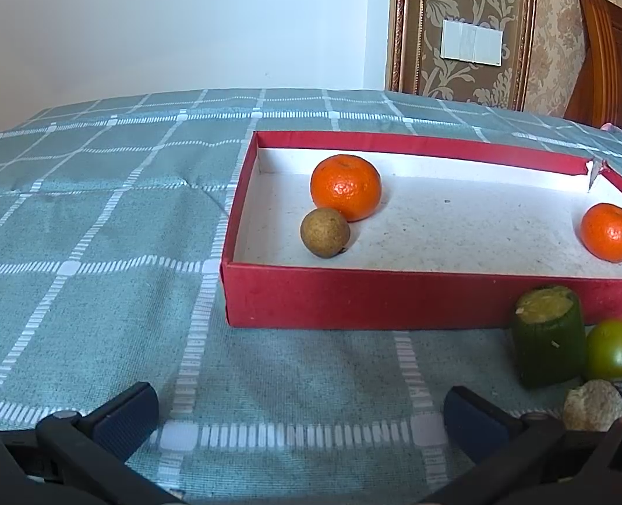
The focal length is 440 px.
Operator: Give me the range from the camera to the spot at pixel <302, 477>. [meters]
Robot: 0.128 meters
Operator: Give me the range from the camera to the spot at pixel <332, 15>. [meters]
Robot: 0.824 meters
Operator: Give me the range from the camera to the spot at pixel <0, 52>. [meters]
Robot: 0.634 meters
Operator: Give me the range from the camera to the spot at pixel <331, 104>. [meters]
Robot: 0.558 meters
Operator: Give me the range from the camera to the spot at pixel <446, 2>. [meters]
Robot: 0.789 meters
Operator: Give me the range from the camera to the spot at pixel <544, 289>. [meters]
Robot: 0.169 meters
